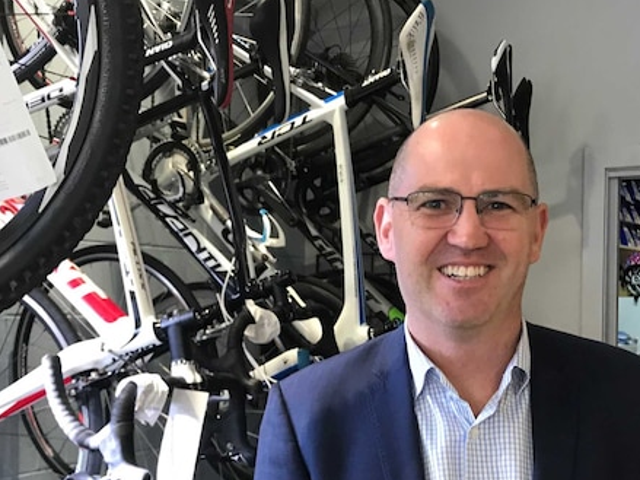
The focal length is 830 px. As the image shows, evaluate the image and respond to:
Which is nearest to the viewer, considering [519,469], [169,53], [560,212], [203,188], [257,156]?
[519,469]

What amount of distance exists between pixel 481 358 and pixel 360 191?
242 centimetres

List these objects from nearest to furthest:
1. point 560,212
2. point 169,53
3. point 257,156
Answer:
point 169,53
point 257,156
point 560,212

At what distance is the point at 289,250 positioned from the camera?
11.8ft

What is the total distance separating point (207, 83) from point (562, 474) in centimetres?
103

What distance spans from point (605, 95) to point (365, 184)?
3.18 feet

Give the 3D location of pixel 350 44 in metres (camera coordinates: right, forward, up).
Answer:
(0.13, 3.57, 0.82)

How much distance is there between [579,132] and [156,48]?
6.64 feet

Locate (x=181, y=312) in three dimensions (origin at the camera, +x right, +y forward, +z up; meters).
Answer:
(-0.28, 1.72, -0.15)

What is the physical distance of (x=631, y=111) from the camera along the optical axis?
3.05 meters

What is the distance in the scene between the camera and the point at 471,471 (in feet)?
3.49

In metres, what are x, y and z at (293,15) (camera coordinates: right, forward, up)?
(-0.08, 2.57, 0.67)

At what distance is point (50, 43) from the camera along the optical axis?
1689 mm

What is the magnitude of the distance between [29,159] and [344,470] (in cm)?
56

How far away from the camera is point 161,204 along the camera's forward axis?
201 centimetres

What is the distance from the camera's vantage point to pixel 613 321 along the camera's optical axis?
3.13 meters

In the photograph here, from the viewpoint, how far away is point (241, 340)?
5.66 feet

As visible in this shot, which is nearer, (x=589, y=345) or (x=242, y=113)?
(x=589, y=345)

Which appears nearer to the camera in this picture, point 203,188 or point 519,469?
point 519,469

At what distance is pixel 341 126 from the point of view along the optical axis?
6.88 feet

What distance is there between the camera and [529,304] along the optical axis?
3174 millimetres

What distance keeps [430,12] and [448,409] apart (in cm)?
141

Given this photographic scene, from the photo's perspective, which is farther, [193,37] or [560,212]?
[560,212]
